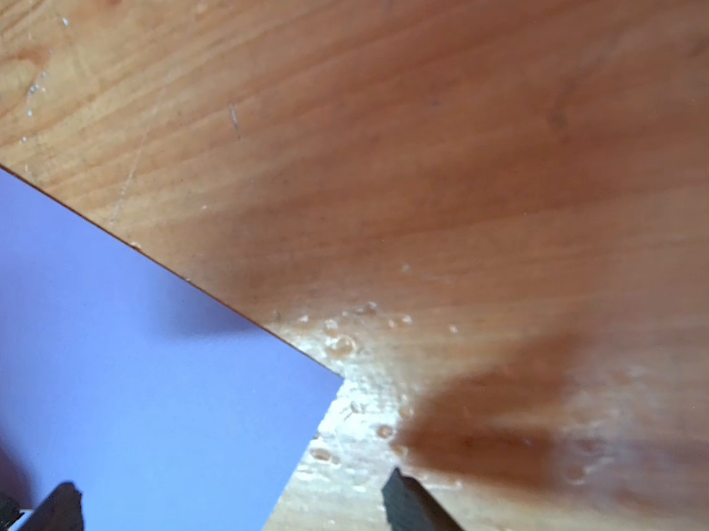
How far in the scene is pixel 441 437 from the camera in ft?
0.360

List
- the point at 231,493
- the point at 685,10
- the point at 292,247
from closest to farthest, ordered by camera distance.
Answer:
the point at 685,10 → the point at 292,247 → the point at 231,493

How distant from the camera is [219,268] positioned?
0.352 ft

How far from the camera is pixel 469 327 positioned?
0.334ft

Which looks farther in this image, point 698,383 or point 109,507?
point 109,507

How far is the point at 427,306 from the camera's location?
0.334 feet

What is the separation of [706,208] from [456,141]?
40 millimetres

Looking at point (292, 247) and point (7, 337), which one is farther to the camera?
point (7, 337)

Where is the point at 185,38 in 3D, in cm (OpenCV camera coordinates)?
(-3.9, -4.9, 9.3)

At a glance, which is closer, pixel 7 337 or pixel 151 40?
pixel 151 40

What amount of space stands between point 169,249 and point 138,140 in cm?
2.8

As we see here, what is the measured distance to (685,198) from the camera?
3.54 inches

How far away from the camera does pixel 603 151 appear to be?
0.293 ft

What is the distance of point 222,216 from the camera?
4.07 inches

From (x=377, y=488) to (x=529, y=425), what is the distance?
0.127ft

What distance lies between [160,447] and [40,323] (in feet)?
0.183

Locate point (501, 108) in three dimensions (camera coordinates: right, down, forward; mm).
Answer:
(25, -27, 89)

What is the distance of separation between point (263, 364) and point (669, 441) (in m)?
0.082

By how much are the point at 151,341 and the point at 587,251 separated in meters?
0.105

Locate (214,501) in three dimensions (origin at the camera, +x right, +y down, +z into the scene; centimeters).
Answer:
(-4.3, 6.8, 12.9)

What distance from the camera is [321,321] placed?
0.107m

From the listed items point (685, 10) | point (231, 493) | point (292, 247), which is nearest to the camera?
point (685, 10)

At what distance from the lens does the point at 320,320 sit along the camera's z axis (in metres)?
0.107
